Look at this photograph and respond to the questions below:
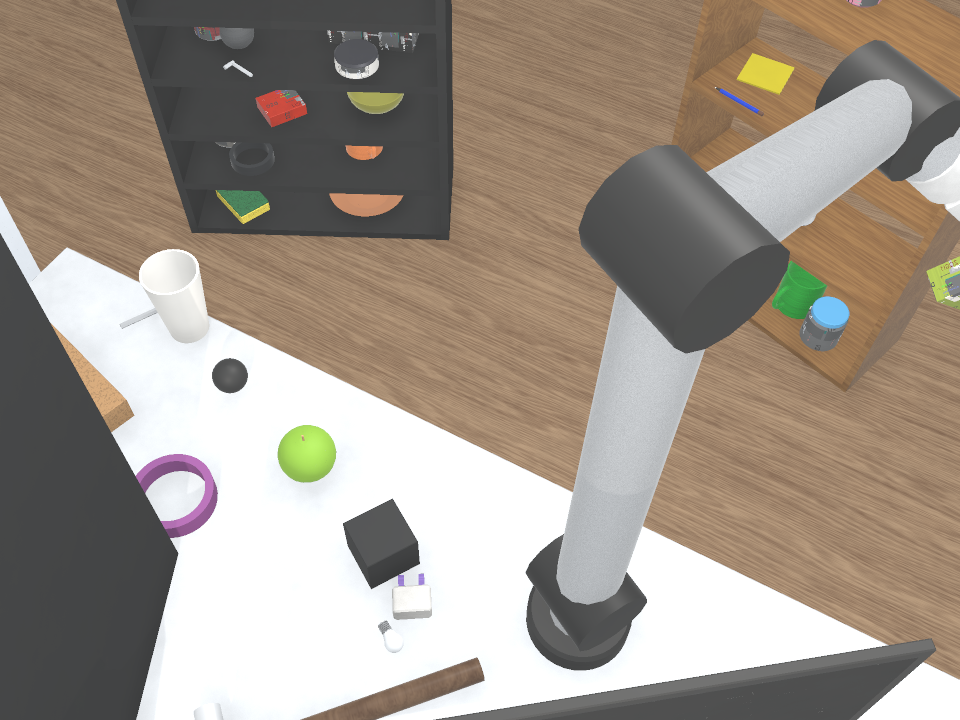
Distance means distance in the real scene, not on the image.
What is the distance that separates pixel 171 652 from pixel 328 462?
0.259m

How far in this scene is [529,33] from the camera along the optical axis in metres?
2.739

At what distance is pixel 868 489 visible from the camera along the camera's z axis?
1967 millimetres

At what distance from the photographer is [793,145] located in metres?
0.685

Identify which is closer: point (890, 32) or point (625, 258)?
point (625, 258)

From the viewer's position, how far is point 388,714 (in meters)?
1.022

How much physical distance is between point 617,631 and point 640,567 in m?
0.117

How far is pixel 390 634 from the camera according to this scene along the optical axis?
3.494 ft

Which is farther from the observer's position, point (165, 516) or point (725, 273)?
point (165, 516)

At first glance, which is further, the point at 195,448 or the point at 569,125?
the point at 569,125

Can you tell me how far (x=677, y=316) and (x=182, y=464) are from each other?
78.0 centimetres

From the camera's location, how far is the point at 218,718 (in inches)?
39.76

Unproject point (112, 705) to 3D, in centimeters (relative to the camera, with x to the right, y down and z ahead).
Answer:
(-34.7, 32.7, 96.1)

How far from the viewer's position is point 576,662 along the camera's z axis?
3.410ft

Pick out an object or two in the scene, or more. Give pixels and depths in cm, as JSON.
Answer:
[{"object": "bulb", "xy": [391, 637], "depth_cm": 106.1}, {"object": "cup", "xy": [180, 304], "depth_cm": 122.0}]

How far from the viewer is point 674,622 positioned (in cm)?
109.5

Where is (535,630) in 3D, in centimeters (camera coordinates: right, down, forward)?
(5.8, 28.0, 105.4)

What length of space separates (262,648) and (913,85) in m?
0.827
